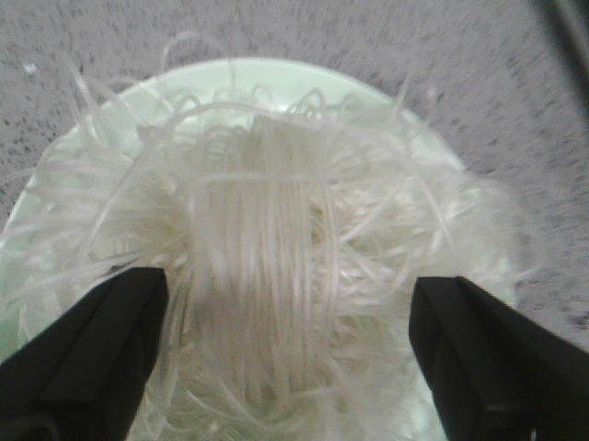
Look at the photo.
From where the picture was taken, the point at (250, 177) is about 13.5 cm away.
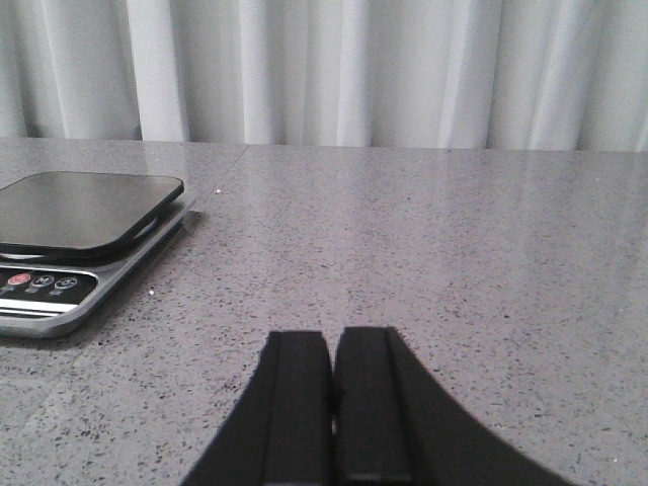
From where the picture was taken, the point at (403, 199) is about 49.4 cm away.
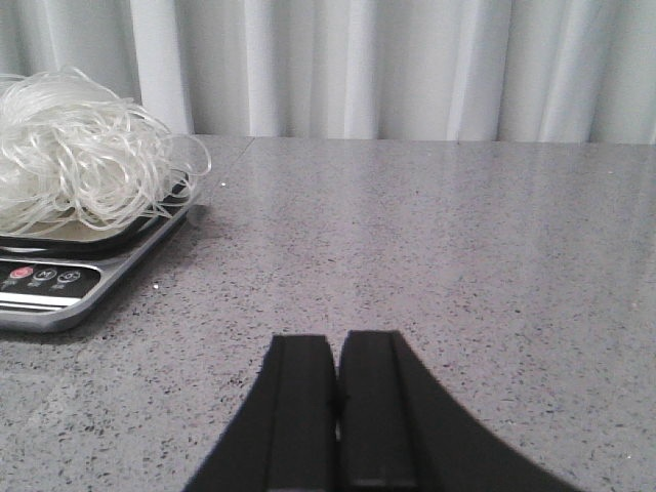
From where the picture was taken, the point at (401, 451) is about 7.5 cm away.
